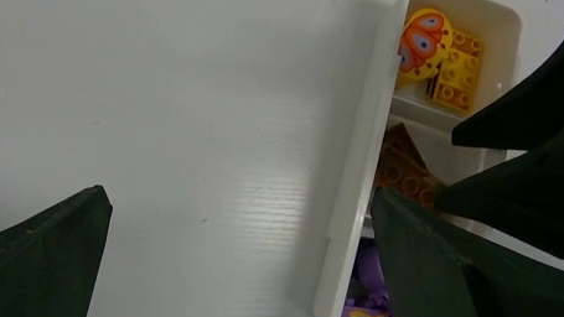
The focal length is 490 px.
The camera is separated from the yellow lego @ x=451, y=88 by 38.3 cm.
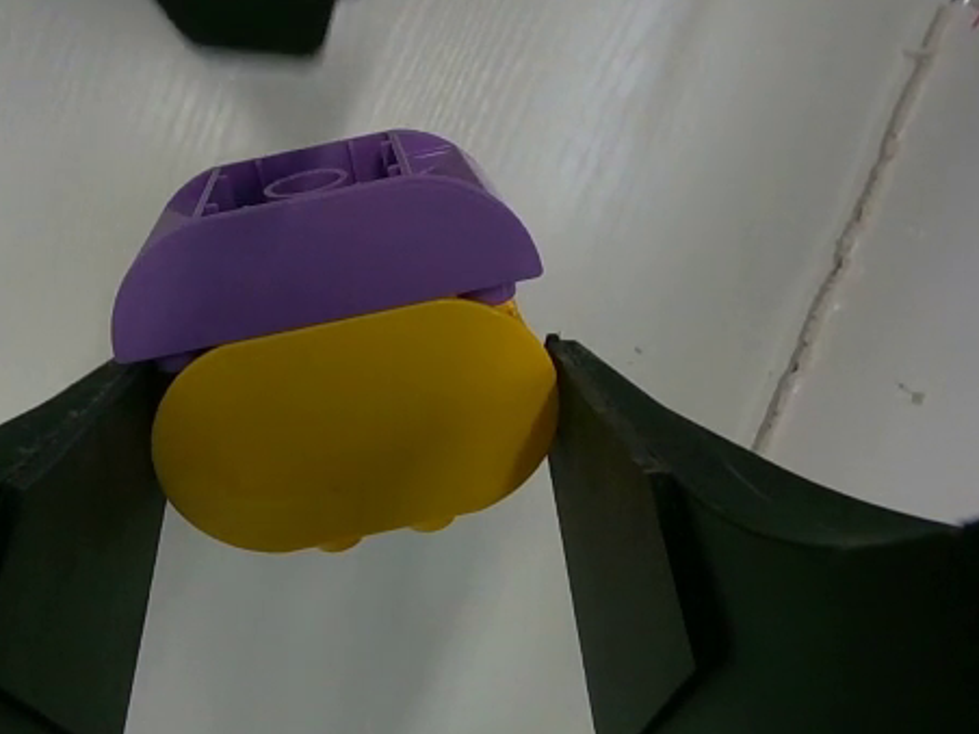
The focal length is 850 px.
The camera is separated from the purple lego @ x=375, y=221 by 11.5 cm.
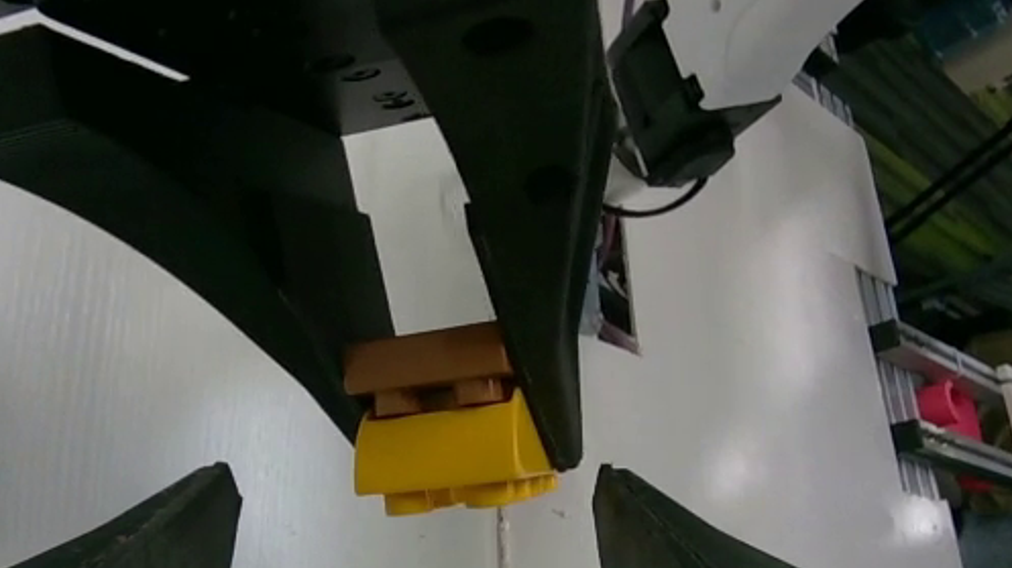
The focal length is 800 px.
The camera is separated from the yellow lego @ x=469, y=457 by 15.0 cm.
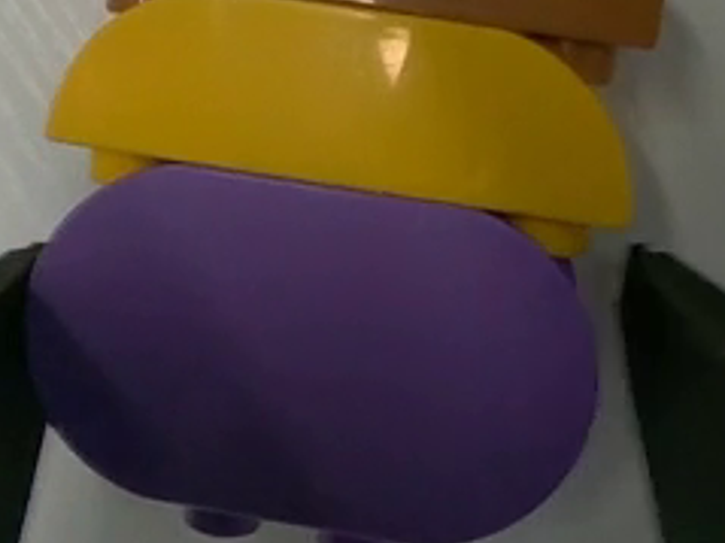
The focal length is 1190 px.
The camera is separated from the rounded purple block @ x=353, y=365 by 12.7 cm.
